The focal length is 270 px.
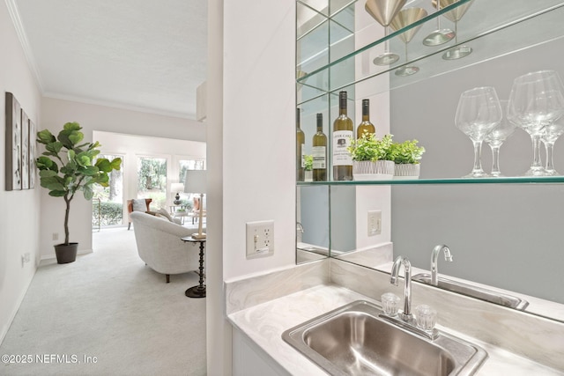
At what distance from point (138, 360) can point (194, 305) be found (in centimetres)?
86

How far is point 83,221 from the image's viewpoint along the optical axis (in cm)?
486

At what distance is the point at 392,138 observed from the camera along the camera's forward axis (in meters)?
1.10

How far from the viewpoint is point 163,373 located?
184cm

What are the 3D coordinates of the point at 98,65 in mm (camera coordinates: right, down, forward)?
(-2480, -1653, 3672)

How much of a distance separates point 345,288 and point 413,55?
93cm

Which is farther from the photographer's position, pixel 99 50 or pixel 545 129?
pixel 99 50

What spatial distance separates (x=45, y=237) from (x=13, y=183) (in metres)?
2.70

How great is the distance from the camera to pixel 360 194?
1.22 metres

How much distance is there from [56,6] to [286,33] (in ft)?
8.81

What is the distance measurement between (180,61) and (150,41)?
522mm

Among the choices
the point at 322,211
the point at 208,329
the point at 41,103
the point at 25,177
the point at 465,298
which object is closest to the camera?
the point at 465,298

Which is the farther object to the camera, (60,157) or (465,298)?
(60,157)

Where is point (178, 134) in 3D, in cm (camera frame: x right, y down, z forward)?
(-243, -126, 638)

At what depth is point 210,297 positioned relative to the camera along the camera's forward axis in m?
0.99

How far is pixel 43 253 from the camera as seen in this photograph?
4473 millimetres

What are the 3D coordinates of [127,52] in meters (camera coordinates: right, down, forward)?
(-1.88, -1.65, 3.31)

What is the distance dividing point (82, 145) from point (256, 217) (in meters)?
4.66

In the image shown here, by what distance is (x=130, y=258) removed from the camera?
454cm

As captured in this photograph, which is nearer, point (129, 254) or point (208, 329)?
point (208, 329)

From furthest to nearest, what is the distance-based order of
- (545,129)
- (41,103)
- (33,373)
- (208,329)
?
(41,103)
(33,373)
(208,329)
(545,129)

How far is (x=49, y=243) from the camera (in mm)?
4539

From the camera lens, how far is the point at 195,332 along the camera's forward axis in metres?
2.34
